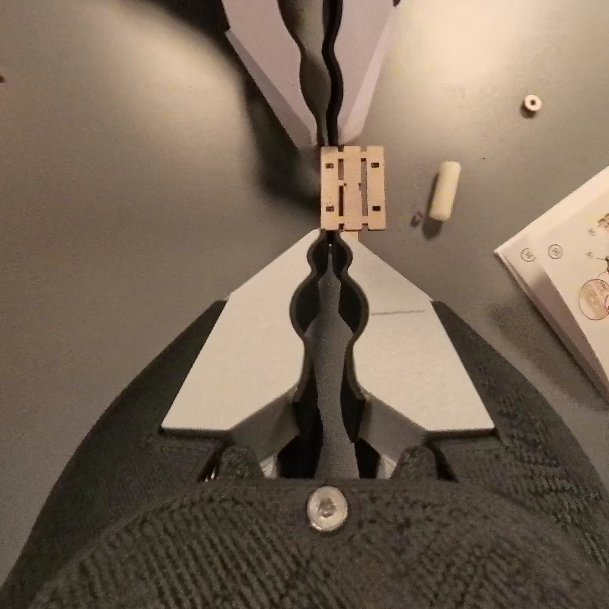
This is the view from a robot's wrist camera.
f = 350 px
What's the depth of pixel (410, 94) in this frame? Roughly is fine. Don't use digits.
Seventeen centimetres.

What's the depth of pixel (215, 56) in this frame? Roughly is fine. Don't use digits.
Sixteen centimetres.

What's the depth of pixel (187, 450) in this frame? Roughly is fine. Don't use digits.
Seven centimetres.

